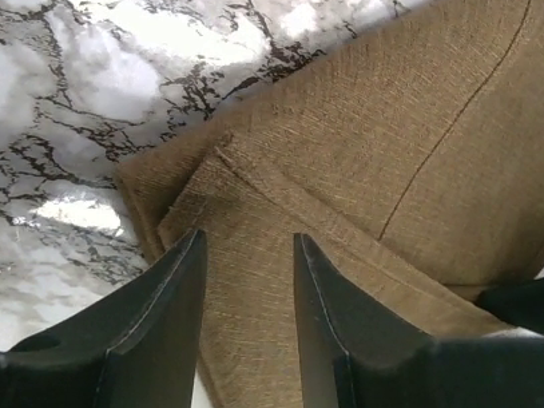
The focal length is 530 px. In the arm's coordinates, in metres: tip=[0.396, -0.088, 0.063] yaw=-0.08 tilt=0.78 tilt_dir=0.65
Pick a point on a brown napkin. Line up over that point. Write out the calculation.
Brown napkin: at (441, 149)
Where the gripper would land: (186, 201)
Gap right in the image: about 0.139 m
Gap up in the image: about -0.010 m (measured in the arm's xy plane; from this camera angle, the point appears above the landing spot)
Image right, in the arm's axes = (cos(yaw), sin(yaw)) = (cos(-0.08), sin(-0.08)) = (0.997, -0.080)
Image up, in the arm's axes = (-sin(yaw), cos(yaw)) = (0.080, 0.997)
Move = gap right * image right + gap up * image up = 0.139 * (0.997, -0.080) + (-0.010) * (0.080, 0.997) = (0.138, -0.021) m
Goal = tip + move = (0.396, -0.088) + (0.138, -0.021) = (0.534, -0.109) m
Distance to move = sqrt(0.138^2 + (-0.021)^2) = 0.140 m
Already lined up (within 0.02 m)? 0.140 >= 0.02, so no
